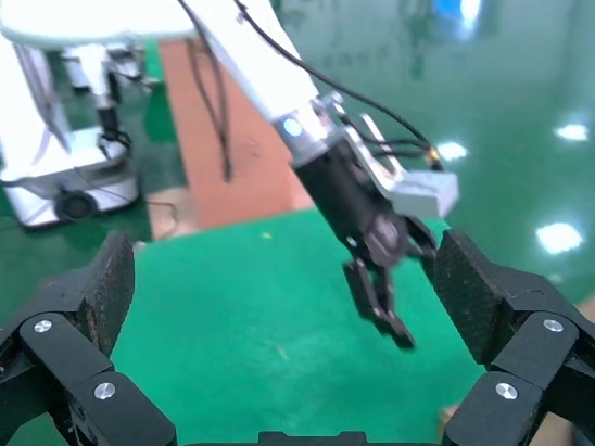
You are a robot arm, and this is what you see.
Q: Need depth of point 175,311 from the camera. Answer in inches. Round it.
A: 27 inches or so.
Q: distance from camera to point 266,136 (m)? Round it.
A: Its depth is about 1.66 meters.
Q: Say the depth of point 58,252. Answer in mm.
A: Approximately 2022 millimeters.
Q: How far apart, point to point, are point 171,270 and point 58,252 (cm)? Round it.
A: Straight line: 152 centimeters.
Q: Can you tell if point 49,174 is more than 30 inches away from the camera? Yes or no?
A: yes
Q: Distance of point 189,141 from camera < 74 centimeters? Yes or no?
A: no
